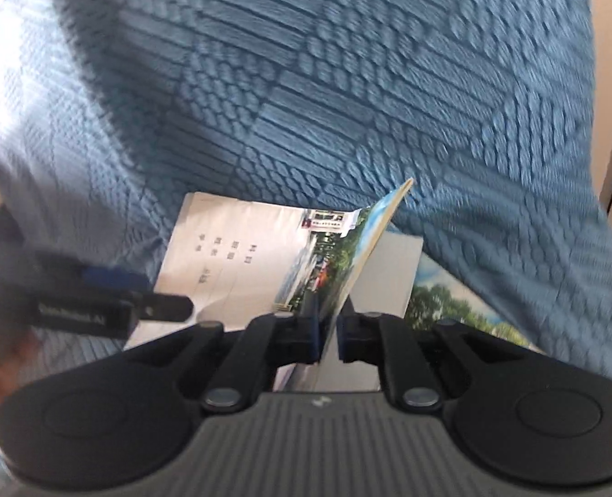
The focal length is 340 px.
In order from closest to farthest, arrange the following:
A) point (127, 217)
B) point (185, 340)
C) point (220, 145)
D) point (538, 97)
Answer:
point (185, 340), point (538, 97), point (220, 145), point (127, 217)

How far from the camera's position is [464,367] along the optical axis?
2.55 inches

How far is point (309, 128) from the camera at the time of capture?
0.591 feet

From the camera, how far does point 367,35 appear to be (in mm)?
141

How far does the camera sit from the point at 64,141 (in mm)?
228

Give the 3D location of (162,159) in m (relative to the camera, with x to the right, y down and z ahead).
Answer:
(-0.098, -0.059, 0.209)

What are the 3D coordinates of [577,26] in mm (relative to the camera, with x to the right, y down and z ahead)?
(146, -117, 105)

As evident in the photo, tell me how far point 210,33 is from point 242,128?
61 millimetres

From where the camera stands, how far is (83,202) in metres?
0.265

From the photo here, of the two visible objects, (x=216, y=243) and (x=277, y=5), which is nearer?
(x=277, y=5)

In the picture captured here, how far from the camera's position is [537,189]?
165 mm

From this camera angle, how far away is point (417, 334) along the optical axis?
8.5cm

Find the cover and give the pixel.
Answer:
(363, 251)

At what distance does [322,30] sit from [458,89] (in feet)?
0.255

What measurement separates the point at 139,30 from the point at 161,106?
0.052 meters

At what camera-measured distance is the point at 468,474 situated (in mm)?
39

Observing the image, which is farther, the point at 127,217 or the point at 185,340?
the point at 127,217

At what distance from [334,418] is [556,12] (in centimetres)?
20.3
